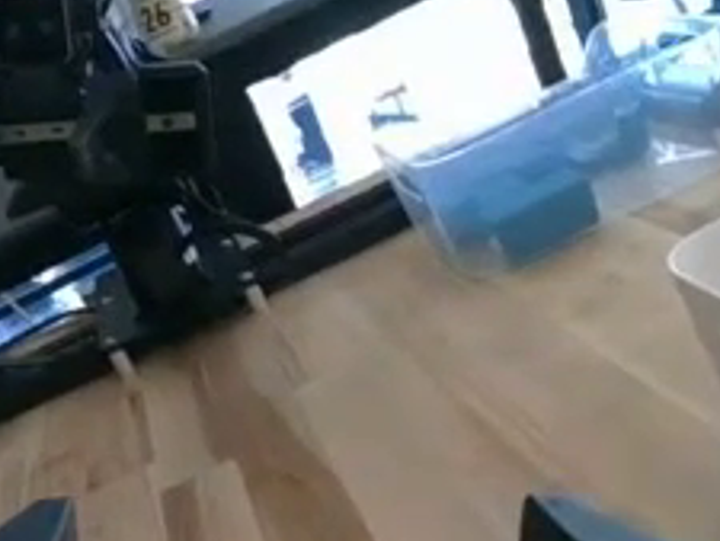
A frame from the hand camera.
What's the as-the-crow-flies distance from the spot at (430,456) to the spot at (232,292)? [cm]
=> That's roughly 30.8 centimeters.
the depth at the spot at (558,168)? [cm]
=> Roughly 65.0 centimeters.
Give me the depth of the spot at (107,110). [cm]
=> That's 57.3 centimeters.
the camera and the spot at (577,318) less than 100 centimeters apart?
=> yes
Depth to the spot at (430,456), please. [cm]
=> Estimated at 47.4 centimeters.
